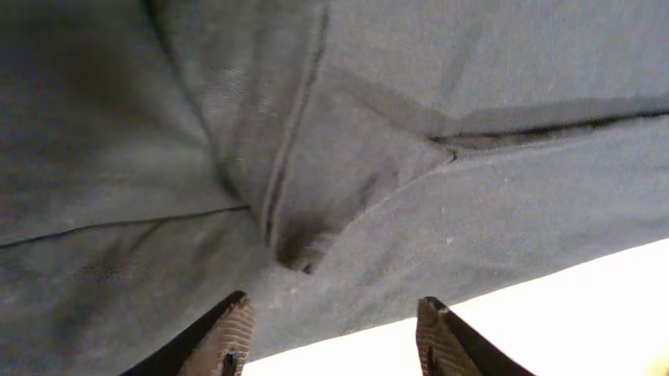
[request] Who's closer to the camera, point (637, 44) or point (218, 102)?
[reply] point (218, 102)
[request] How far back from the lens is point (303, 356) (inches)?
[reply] about 7.7 inches
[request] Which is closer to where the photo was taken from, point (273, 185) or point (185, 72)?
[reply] point (185, 72)
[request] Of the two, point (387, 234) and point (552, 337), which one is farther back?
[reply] point (552, 337)
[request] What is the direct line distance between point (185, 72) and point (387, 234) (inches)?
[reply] about 4.9 inches
